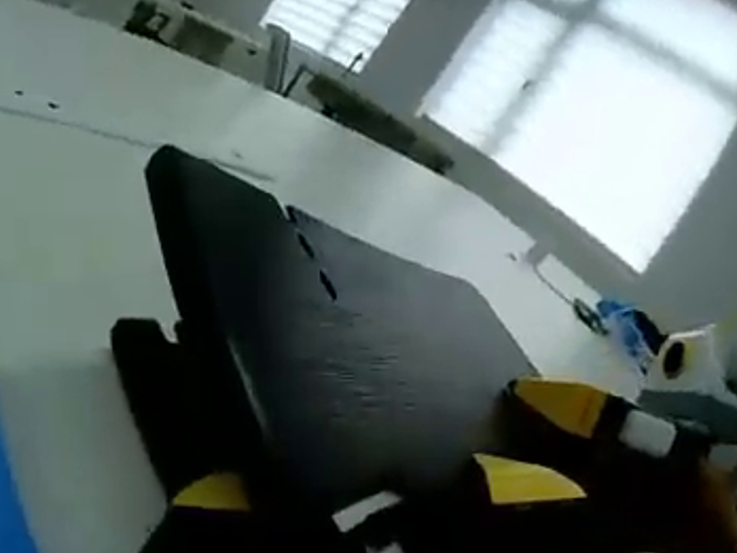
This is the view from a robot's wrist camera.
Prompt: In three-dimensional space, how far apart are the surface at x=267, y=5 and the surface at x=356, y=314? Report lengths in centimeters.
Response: roughly 501.7 centimeters

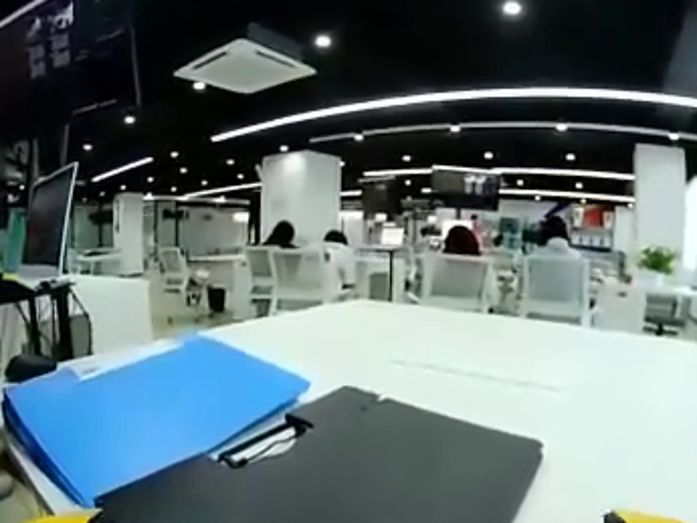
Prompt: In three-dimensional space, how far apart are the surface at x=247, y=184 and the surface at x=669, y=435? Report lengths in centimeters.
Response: roughly 576.4 centimeters

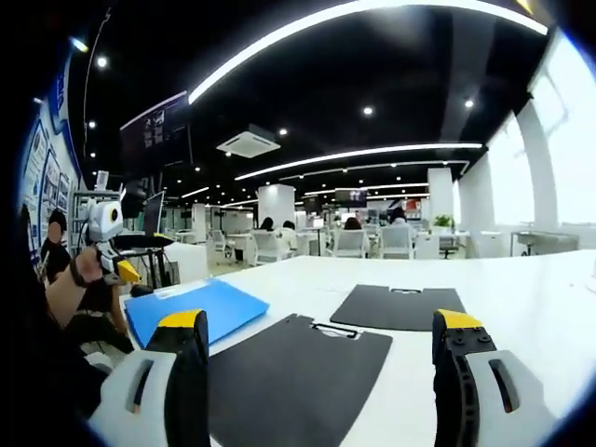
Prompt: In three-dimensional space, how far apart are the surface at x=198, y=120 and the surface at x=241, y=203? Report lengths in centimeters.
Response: roughly 308.4 centimeters

